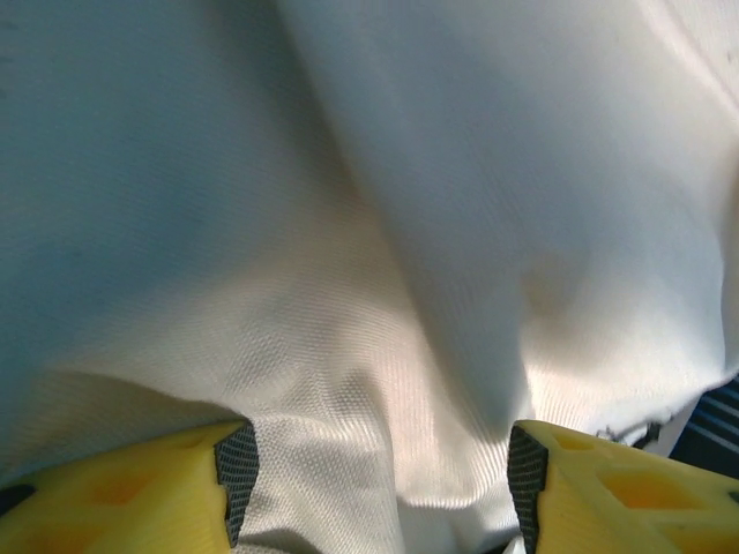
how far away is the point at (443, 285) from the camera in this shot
roughly 10.7 cm
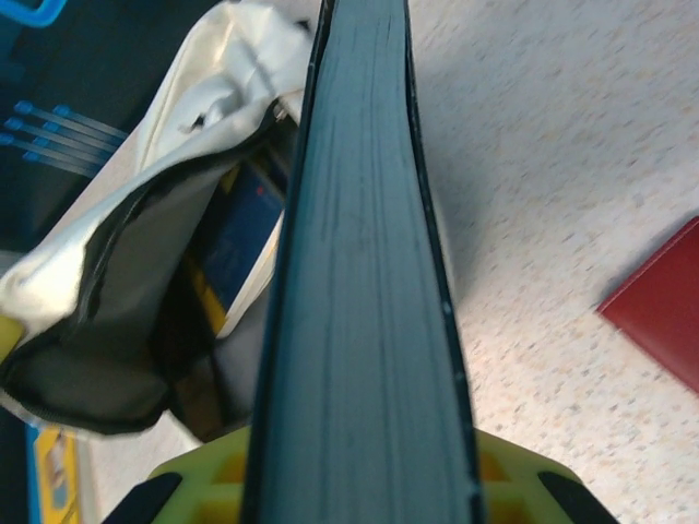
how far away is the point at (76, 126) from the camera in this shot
roughly 63.9 cm
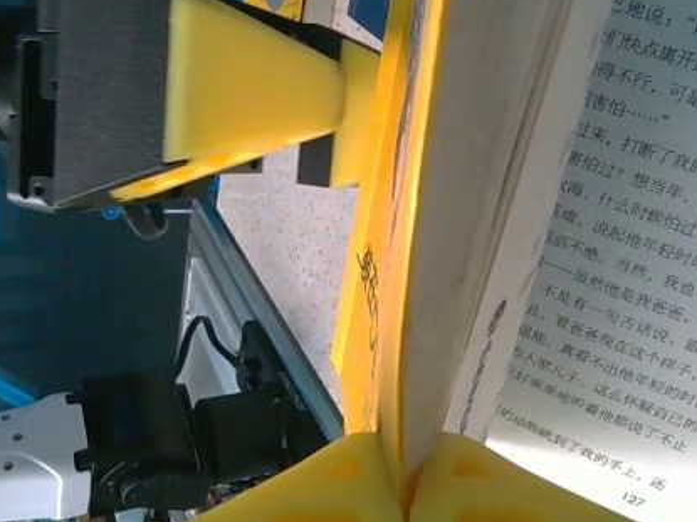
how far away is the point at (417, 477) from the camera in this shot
roughly 7.7 cm
